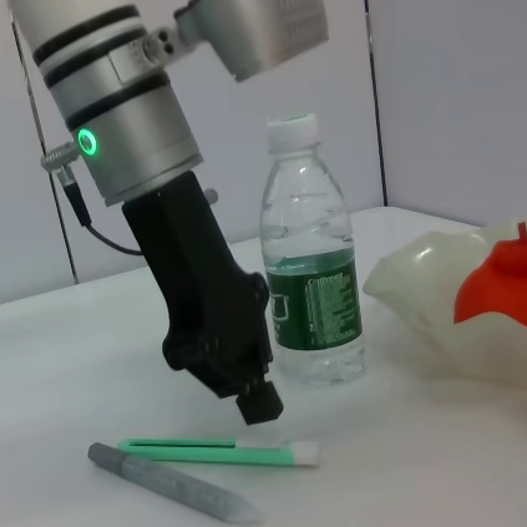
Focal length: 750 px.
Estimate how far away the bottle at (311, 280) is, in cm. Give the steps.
True size ≈ 17.5 cm
Opposite edges: (293, 119), (323, 382)
Apparent size = √((323 - 293)² + (382 - 119)²) = 265 px
Depth = focal length × true size / apparent size = 750 × 17.5 / 265 = 49.5 cm
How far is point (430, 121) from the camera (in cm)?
82.0
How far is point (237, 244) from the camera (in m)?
0.910
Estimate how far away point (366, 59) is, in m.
0.891
